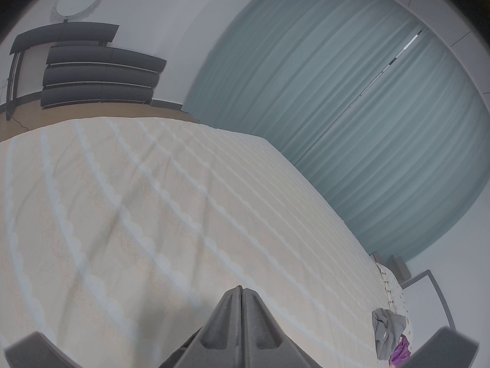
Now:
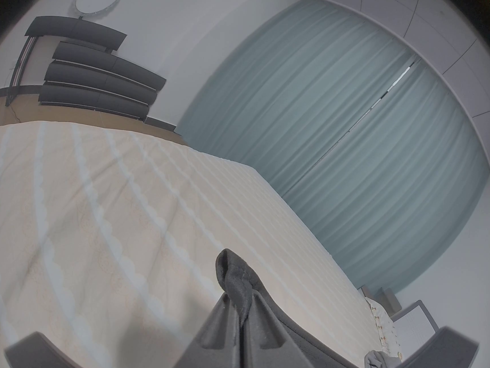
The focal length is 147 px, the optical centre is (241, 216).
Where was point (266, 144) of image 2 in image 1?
[276, 113]
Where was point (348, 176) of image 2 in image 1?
[359, 143]
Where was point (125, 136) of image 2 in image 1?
[153, 123]
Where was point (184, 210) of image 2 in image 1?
[216, 178]
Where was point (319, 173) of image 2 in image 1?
[331, 140]
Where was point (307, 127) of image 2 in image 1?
[316, 94]
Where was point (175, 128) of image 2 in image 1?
[182, 106]
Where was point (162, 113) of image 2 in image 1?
[166, 93]
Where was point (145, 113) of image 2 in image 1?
[150, 96]
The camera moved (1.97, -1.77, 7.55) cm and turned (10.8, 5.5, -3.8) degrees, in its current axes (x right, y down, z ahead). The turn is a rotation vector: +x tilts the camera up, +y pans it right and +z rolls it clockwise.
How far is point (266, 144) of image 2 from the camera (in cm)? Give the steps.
In image 1: (276, 113)
Lens distortion: too large to triangulate
Estimated depth ≈ 132.9 cm
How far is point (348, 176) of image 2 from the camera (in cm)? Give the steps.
In image 1: (359, 143)
Lens distortion: too large to triangulate
Estimated depth ≈ 109.2 cm
